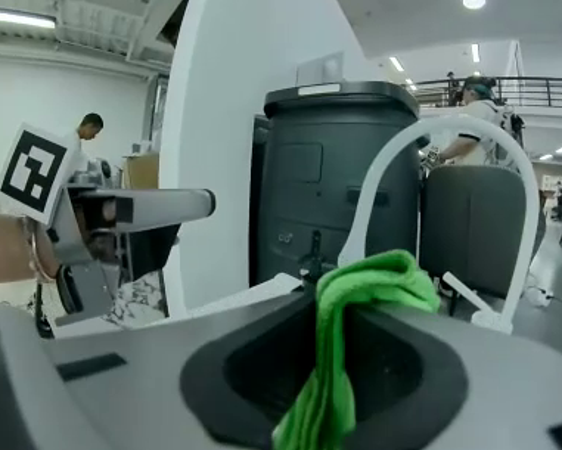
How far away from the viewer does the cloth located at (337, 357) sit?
About 10.1 cm
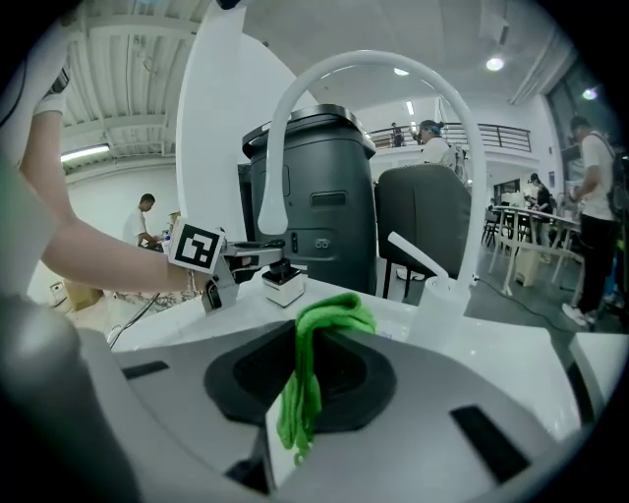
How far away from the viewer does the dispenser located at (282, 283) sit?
About 28.8 cm
